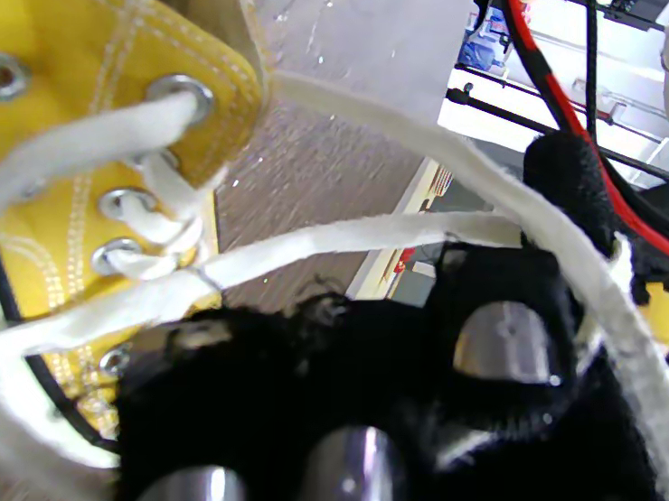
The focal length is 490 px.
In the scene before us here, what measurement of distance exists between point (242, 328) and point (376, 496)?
0.029 meters

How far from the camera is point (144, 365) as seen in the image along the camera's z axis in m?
0.069

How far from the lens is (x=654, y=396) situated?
0.067 meters

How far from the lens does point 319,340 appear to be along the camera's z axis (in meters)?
0.069

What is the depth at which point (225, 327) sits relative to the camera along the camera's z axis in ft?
0.233

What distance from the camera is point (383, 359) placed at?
2.54 inches

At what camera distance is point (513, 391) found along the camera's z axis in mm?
57

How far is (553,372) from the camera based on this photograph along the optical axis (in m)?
0.057

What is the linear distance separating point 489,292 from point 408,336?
0.041 ft

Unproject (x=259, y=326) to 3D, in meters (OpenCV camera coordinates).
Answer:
(-0.010, 0.010, 0.071)

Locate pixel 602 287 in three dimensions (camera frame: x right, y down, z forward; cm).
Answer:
(4.2, 0.6, 7.3)

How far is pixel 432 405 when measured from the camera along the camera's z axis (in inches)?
2.40

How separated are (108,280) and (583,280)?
0.402ft

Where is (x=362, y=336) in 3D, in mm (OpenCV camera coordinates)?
(4, 12, 68)

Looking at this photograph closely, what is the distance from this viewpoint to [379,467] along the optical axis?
56 mm
